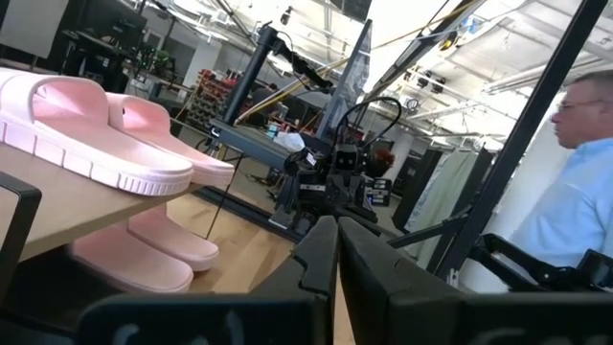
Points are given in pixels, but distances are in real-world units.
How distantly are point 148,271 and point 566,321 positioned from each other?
43.5 cm

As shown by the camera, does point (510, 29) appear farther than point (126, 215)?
Yes

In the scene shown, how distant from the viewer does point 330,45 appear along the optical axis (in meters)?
4.091

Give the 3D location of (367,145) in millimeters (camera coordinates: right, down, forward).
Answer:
(115, -59, 618)

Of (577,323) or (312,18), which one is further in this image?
(312,18)

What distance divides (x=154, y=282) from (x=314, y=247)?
0.370 metres

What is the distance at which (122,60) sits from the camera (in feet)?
11.535

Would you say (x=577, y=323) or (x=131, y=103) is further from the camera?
(x=131, y=103)

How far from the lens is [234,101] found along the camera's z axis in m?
1.104

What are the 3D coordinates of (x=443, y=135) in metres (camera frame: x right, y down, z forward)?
(1.841, -0.540, 4.228)

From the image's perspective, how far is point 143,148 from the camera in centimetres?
30.0

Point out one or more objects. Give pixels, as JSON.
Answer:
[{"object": "person", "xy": [575, 192]}]

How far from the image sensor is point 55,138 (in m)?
0.254

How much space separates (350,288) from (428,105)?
4.614 metres

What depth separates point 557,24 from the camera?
2.808m

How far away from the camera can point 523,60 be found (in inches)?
135.68

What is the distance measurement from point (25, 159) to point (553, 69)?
88.1 cm

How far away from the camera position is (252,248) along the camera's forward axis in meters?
0.554
